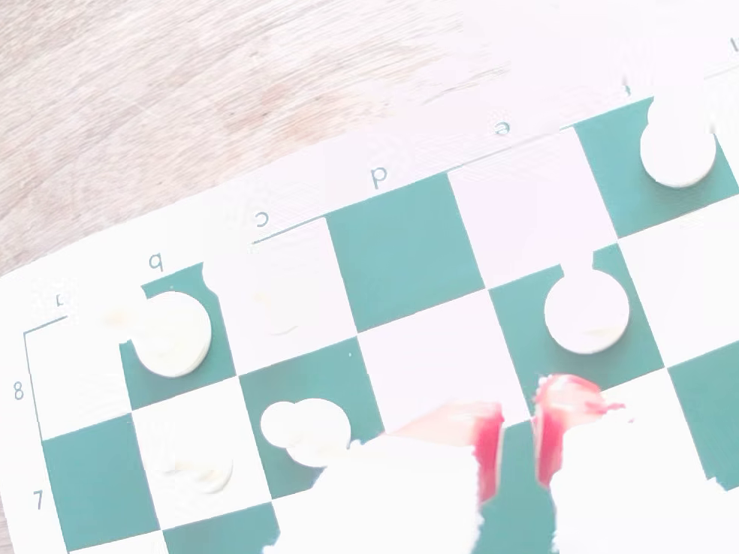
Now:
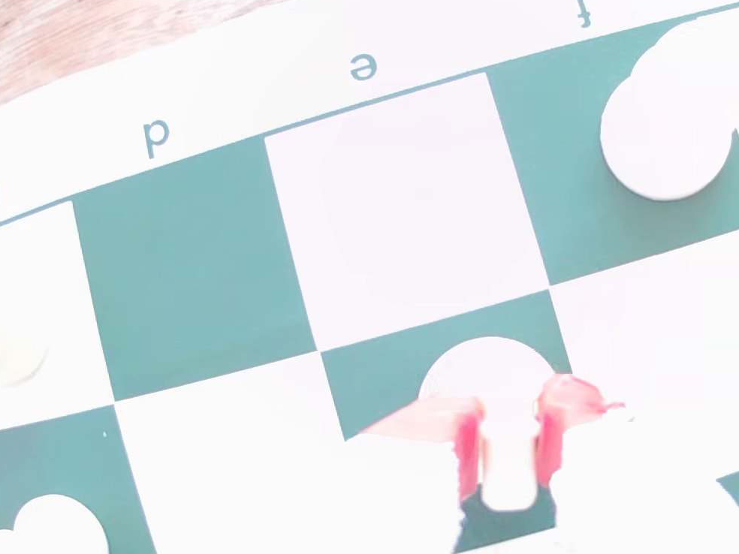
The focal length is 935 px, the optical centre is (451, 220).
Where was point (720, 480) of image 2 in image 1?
[731, 346]
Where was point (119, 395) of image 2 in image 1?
[360, 329]
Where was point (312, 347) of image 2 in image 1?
[482, 287]
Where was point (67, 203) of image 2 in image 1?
[321, 219]
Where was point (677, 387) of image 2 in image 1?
[698, 292]
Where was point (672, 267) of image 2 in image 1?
[688, 224]
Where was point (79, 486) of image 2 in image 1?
[330, 392]
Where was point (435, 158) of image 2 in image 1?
[548, 175]
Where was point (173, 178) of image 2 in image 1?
[391, 200]
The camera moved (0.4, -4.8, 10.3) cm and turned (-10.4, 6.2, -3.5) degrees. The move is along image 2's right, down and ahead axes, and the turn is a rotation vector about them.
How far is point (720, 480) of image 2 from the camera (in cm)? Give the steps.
In image 1: (731, 346)
Lens distortion: too large to triangulate
Depth by eye ≈ 13.6 cm
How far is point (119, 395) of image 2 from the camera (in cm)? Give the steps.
In image 1: (360, 329)
Lens distortion: too large to triangulate
Depth by eye ≈ 14.5 cm
